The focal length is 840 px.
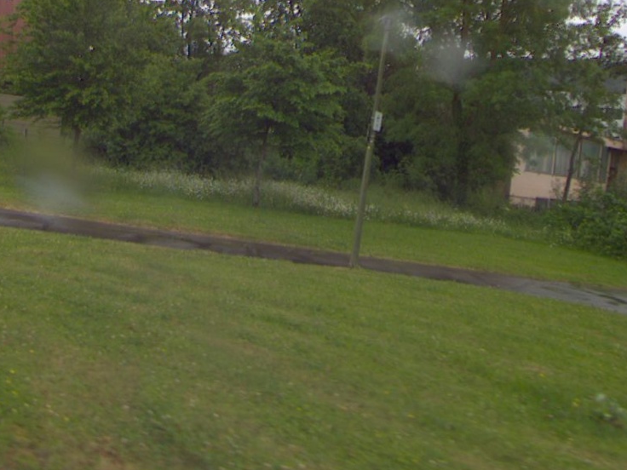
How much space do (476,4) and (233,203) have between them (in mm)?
15618

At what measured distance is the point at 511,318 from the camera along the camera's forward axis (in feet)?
35.8

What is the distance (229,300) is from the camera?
8.95m

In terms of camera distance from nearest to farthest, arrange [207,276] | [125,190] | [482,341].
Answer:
[482,341]
[207,276]
[125,190]

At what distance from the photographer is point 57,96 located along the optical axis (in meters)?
22.6

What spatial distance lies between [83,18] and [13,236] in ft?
39.6

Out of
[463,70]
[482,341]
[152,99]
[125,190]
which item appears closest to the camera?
[482,341]

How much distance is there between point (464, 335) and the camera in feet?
29.3

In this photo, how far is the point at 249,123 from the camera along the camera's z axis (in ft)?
79.0

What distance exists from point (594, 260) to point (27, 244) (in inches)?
637

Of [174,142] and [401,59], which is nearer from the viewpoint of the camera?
[401,59]

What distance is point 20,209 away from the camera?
17.3 metres

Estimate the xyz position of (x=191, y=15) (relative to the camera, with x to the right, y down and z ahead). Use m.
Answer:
(-7.40, -12.70, 49.35)

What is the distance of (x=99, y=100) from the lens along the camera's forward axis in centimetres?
2196

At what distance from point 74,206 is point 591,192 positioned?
20.8 m

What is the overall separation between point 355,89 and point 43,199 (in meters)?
24.4

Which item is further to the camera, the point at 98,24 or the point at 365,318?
the point at 98,24

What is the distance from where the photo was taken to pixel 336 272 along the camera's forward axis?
1300cm

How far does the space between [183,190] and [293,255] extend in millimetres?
8790

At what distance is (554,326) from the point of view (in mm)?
10730

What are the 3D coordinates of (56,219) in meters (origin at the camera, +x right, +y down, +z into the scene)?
(-5.34, -0.29, 16.95)

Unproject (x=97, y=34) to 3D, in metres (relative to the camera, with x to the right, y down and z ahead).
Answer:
(-6.18, -5.49, 23.08)

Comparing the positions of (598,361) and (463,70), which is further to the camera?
(463,70)
